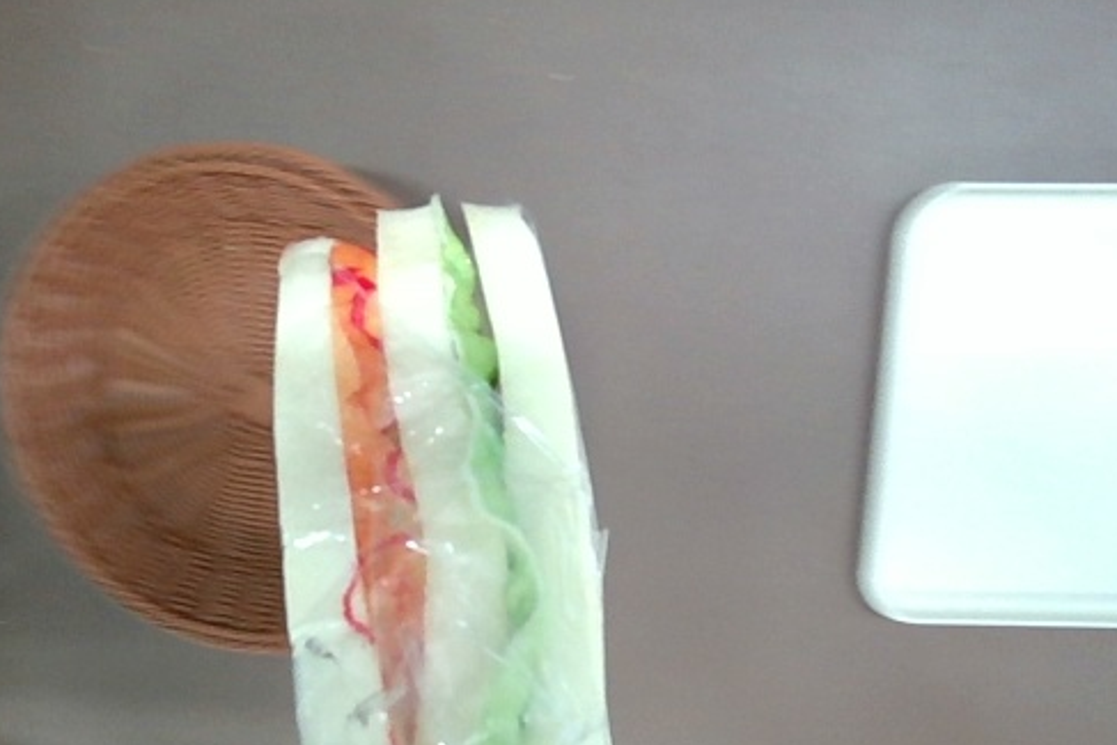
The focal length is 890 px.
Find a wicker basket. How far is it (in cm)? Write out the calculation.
Location: (138, 322)
Opposite edges: (118, 596), (225, 145)
Size in pixels = √((225 - 118)² + (596 - 145)²) = 464 px
True size ≈ 27.3 cm
Distance from the camera = focal length × true size / size in pixels = 890 × 27.3 / 464 = 52.4 cm
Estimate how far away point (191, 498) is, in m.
0.564
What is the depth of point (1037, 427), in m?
0.530
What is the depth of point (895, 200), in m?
0.502
